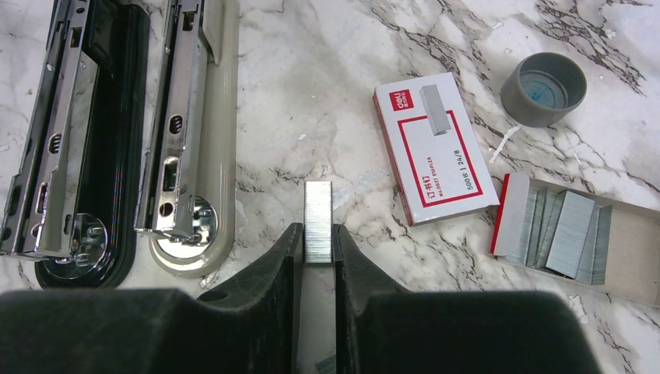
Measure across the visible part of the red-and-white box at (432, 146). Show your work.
Real size: about 4.0 cm
Endpoints: (390, 159), (474, 135)
Size in the image = sqrt((474 - 390)^2 + (159 - 135)^2) = 87 px
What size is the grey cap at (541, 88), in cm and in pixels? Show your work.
Real size: about 3.2 cm
Endpoints: (521, 61), (563, 116)
Size in the image = sqrt((563 - 521)^2 + (116 - 61)^2) = 69 px
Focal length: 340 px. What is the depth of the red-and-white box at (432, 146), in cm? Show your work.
Depth = focal length * real size / size in the image = 340 * 4.0 / 87 = 15.6 cm
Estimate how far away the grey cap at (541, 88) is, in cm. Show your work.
Depth = focal length * real size / size in the image = 340 * 3.2 / 69 = 15.8 cm
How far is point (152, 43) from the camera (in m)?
0.188
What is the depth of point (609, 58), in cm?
17.5
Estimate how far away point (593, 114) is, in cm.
16.6
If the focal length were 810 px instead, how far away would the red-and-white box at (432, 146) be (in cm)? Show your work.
Depth = focal length * real size / size in the image = 810 * 4.0 / 87 = 37.2 cm
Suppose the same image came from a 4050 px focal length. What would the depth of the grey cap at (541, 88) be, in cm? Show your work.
Depth = focal length * real size / size in the image = 4050 * 3.2 / 69 = 187.8 cm
